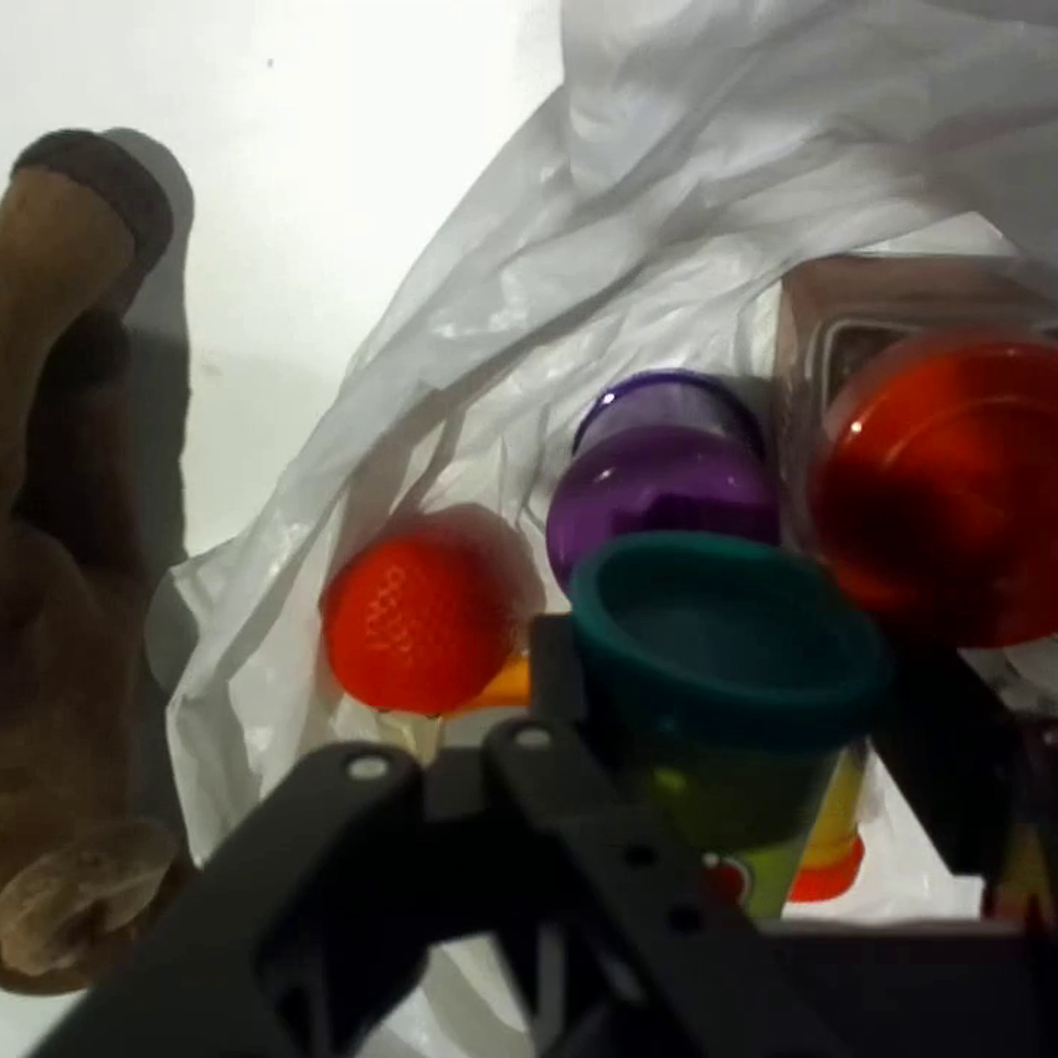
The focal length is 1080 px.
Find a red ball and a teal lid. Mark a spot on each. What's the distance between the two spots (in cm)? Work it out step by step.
Red ball: at (419, 612), depth ≈ 23.8 cm
Teal lid: at (732, 651), depth ≈ 16.0 cm
Difference across the image ≈ 5.5 cm
Depth difference = 23.8 - 16.0 = 7.8 cm
Distance = √(difference across the image² + depth difference²) = √(5.5² + 7.8²) = 9.5 cm
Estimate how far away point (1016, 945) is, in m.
0.094
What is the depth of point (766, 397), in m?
0.241
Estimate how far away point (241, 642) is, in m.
0.240
